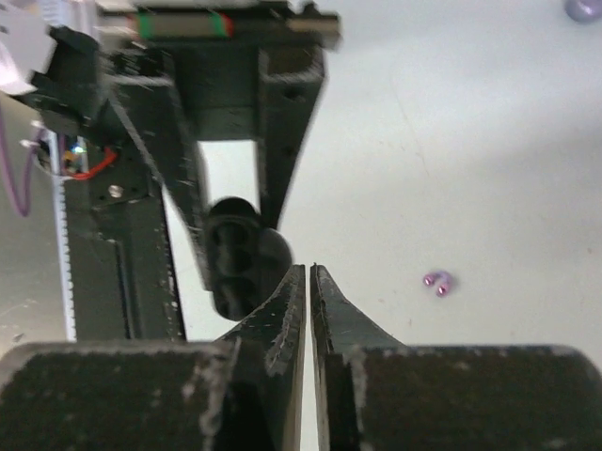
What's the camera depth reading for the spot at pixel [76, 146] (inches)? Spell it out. twenty inches
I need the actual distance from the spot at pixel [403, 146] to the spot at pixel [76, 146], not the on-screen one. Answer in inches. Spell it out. sixteen inches
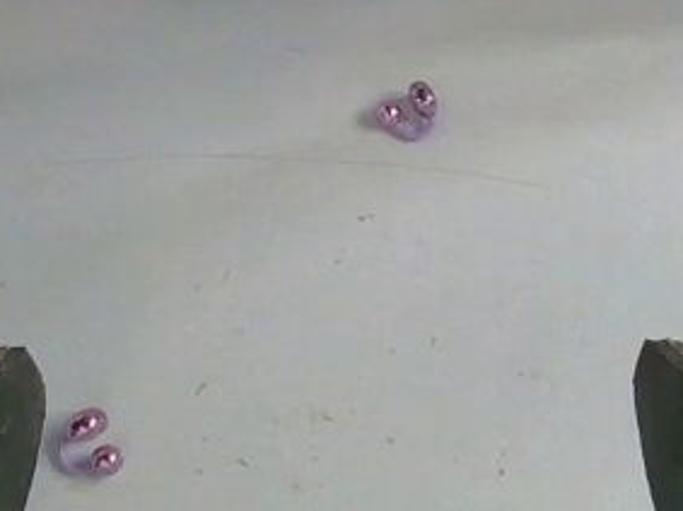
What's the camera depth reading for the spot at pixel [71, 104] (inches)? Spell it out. twenty-one inches
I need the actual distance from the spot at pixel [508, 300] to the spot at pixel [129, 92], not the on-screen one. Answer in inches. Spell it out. nine inches
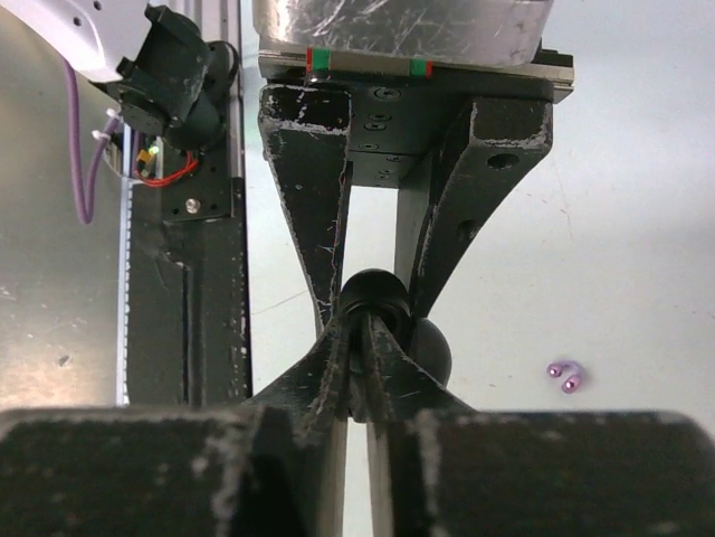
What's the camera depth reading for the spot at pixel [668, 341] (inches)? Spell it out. seventeen inches
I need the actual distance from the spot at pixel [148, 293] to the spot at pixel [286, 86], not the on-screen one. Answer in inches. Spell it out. sixteen inches
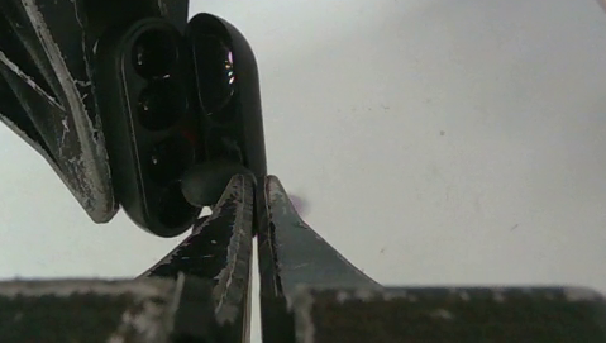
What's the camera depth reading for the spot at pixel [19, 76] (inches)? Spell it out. six inches
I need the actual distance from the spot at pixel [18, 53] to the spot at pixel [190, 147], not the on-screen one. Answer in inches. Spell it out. two inches
